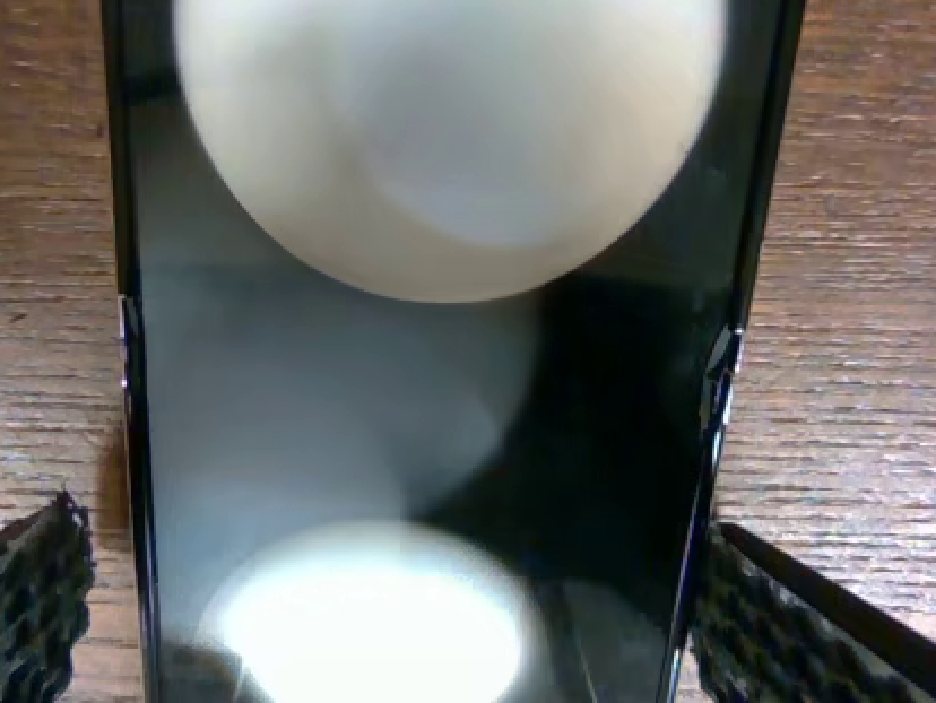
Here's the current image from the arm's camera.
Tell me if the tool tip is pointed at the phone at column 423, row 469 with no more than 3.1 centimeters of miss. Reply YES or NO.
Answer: YES
